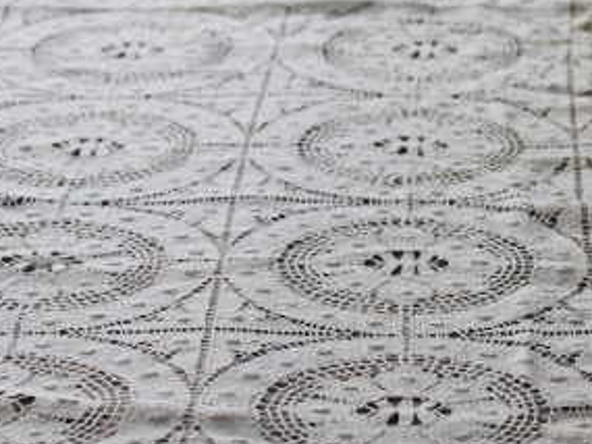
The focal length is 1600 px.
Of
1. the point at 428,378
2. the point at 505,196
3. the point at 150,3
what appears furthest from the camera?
the point at 150,3

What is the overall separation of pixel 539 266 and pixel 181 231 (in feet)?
0.73

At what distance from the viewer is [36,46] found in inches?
50.4

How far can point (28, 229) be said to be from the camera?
1.02 m

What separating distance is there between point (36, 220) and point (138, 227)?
0.22 ft

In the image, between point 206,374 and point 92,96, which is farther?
point 92,96

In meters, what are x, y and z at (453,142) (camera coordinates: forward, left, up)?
(1.10, -0.11, 0.06)

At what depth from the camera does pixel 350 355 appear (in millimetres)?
867

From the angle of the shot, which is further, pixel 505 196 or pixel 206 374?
pixel 505 196

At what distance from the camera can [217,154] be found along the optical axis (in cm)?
110

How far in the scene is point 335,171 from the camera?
1.07 metres

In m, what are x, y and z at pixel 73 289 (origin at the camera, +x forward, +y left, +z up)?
(0.95, 0.13, -0.04)

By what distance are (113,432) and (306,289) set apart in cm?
16

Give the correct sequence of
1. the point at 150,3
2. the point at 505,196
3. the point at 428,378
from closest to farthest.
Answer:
the point at 428,378, the point at 505,196, the point at 150,3

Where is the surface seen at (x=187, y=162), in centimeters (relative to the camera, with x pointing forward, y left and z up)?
(109, 7, 4)

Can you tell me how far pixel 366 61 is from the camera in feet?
4.03

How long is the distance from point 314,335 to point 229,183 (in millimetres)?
198

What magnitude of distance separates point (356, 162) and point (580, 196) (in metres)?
0.16

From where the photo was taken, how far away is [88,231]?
1011mm

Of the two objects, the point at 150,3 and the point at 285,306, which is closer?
the point at 285,306

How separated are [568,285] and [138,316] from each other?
0.25 metres

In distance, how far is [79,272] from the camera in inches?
38.0

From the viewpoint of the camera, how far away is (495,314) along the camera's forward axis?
0.90 metres
